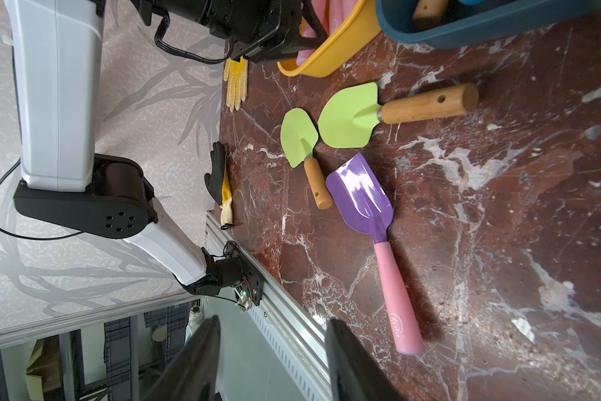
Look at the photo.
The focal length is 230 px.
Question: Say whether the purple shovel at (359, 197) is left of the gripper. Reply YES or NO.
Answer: NO

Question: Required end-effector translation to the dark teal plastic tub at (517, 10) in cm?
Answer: right: 14.2 cm, then up: 11.8 cm, then forward: 10.4 cm

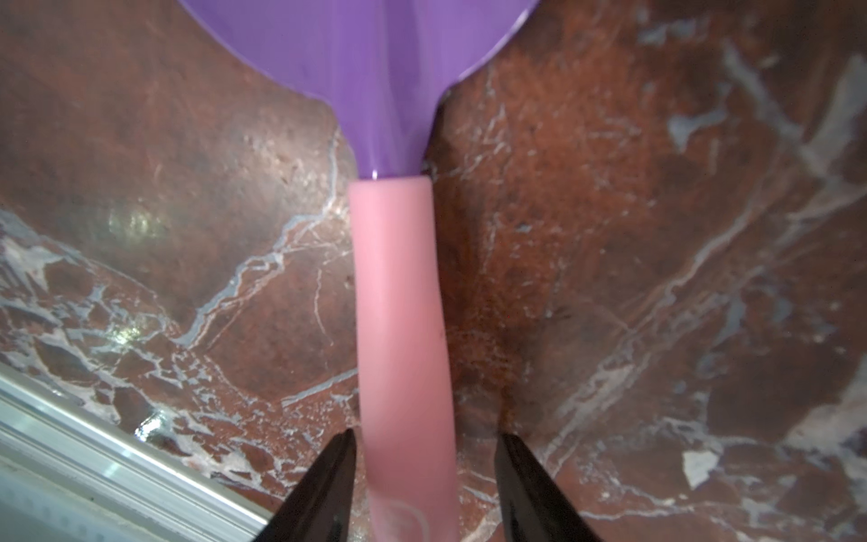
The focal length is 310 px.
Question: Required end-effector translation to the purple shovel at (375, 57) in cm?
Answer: left: 0.9 cm, then up: 9.6 cm, then forward: 0.1 cm

